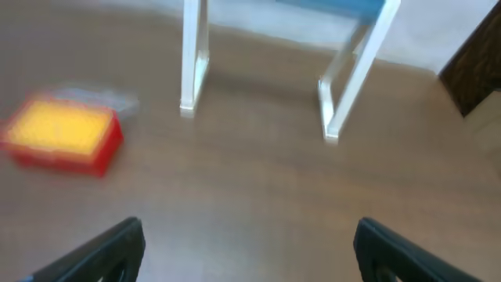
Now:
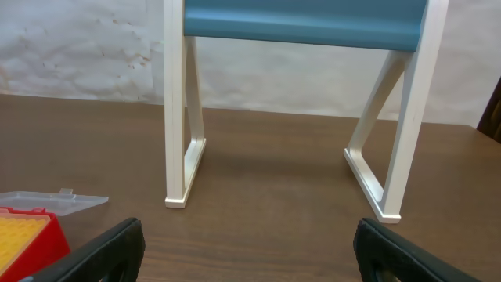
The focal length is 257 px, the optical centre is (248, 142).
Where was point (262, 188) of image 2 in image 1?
[249, 105]
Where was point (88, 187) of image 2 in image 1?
[123, 91]
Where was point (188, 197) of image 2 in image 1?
[195, 106]
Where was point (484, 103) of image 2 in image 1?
[452, 53]
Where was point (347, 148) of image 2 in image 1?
[320, 79]
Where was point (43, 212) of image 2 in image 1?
[106, 108]
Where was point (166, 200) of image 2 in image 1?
[180, 106]
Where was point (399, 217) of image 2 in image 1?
[337, 137]
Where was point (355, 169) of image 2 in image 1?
[321, 99]
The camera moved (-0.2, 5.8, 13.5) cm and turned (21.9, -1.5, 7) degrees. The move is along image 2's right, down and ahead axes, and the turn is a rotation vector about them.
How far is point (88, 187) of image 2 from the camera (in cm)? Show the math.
Same point in image 1: (123, 91)
Lens distortion: small
With the camera's turn undone = (123, 91) rotated by (-21.9, 1.5, -7) degrees = (131, 206)
Parallax in x = 131 − 88 = 43 px
Pixels from centre = 131 − 248 = -117 px
Depth = (focal length × move right − pixels from centre × move ahead) ÷ parallax = (257 × (-0.2) − (-117) × 13.5) ÷ 43 = (-51.4 − (-1579.5)) ÷ 43 = 1528.1 ÷ 43 = 35.5 cm
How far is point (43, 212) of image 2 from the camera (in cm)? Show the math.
Same point in image 1: (106, 108)
Lens distortion: small
With the camera's turn undone = (106, 108) rotated by (-21.9, 1.5, -7) degrees = (113, 225)
Parallax in x = 113 − 43 = 70 px
Pixels from centre = 113 − 248 = -135 px
Depth = (focal length × move right − pixels from centre × move ahead) ÷ parallax = (257 × (-0.2) − (-135) × 13.5) ÷ 70 = (-51.4 − (-1822.5)) ÷ 70 = 1771.1 ÷ 70 = 25.3 cm
